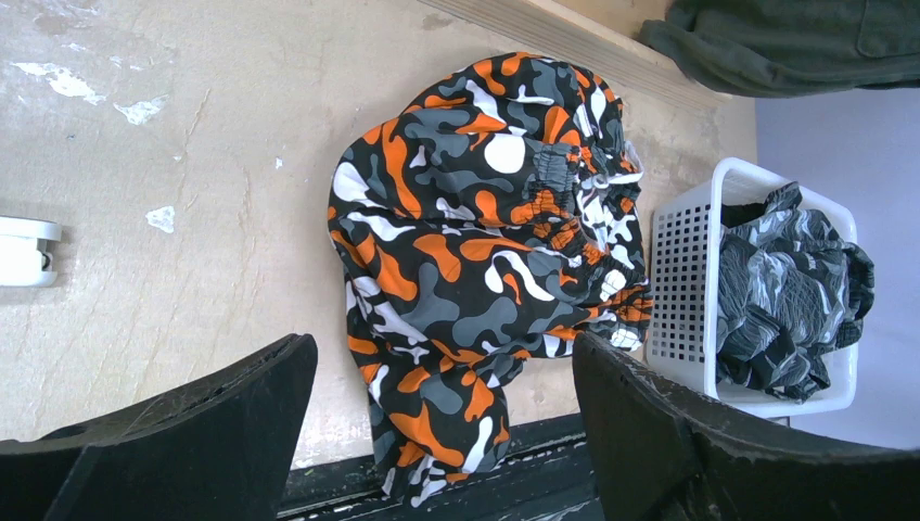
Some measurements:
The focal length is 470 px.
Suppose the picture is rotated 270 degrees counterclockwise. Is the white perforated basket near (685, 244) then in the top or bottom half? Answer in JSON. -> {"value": "bottom"}
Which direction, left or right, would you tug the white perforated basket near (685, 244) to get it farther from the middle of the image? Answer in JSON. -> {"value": "right"}
